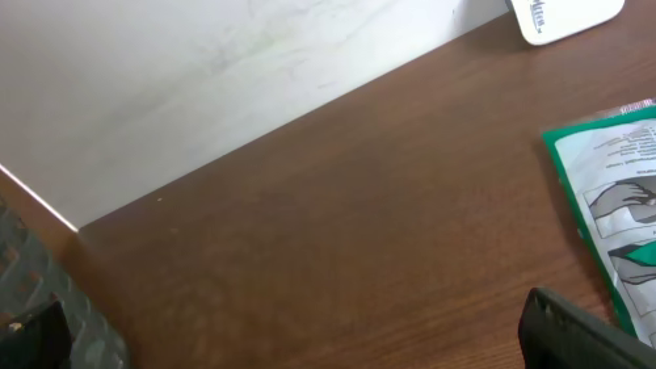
From the jaws, how far left or right is the packet?
A: 214 mm right
B: 214 mm left
A
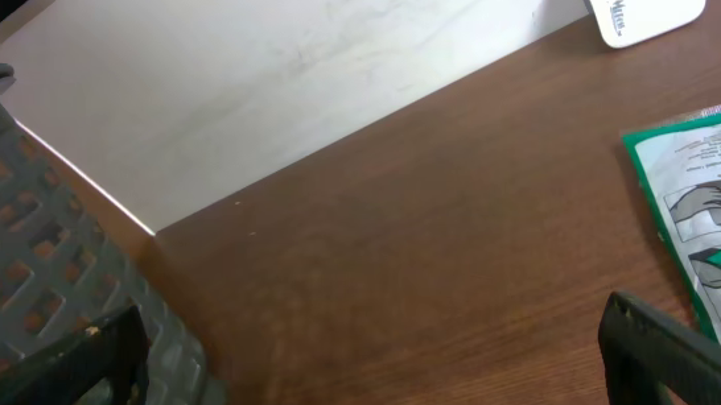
From the jaws, how far left or right is the packet?
A: 215 mm left
B: 215 mm right
B
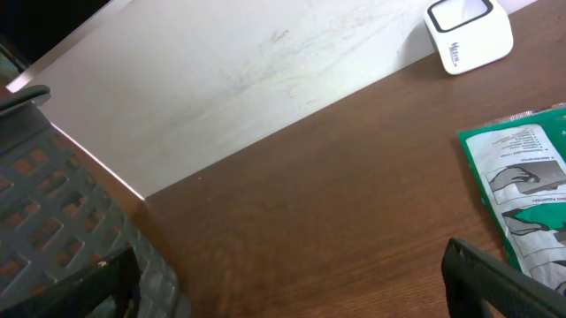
From the jaws, how far left or right is the packet?
A: 214 mm right
B: 214 mm left
A
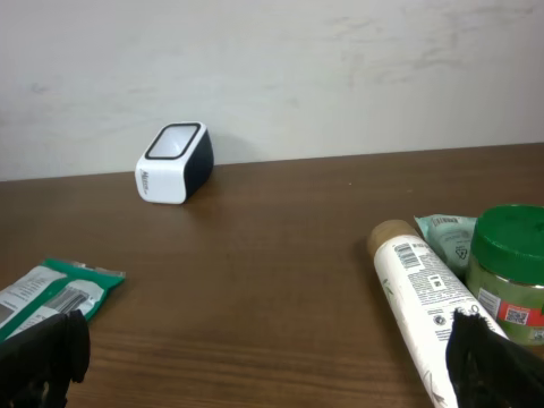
From the jaws, how far left or right is the packet @ (62, 287)?
A: 212 mm right
B: 212 mm left
B
